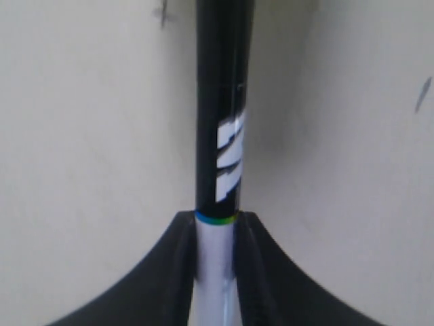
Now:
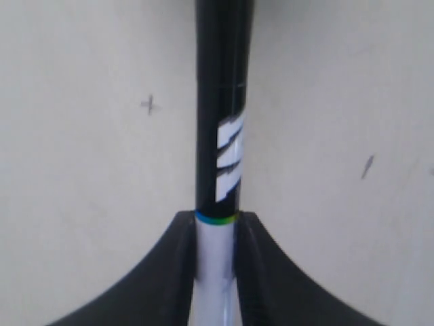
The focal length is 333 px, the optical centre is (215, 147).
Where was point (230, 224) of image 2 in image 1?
moved
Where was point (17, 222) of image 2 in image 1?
[18, 178]
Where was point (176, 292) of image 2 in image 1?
on the gripper
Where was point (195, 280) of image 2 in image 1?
moved
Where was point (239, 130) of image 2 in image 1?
moved
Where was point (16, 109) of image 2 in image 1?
[9, 42]
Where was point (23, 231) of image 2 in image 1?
[25, 189]
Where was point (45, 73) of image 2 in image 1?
out of view
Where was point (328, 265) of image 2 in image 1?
[372, 227]
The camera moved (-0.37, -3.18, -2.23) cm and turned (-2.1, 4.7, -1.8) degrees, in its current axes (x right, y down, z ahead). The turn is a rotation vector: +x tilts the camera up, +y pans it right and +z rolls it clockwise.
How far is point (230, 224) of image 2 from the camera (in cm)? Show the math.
In image 1: it moved, so can't triangulate
Depth ≈ 10.3 cm
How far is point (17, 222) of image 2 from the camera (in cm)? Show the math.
In image 1: (18, 178)
Lens distortion: small
Without the rotation = (18, 178) rotated by (2.1, -4.7, 1.8) degrees = (-21, 160)
Shift in y = 160 - 222 = -62 px
Pixels from centre = 160 - 147 = 13 px
Depth = (focal length × move down - pixels from centre × move ahead) / shift = (333 × (-3.18) - 13 × (-2.23)) / (-62) = (-1058.94 - (-28.99)) / (-62) = -1029.95 / (-62) = 16.6 cm
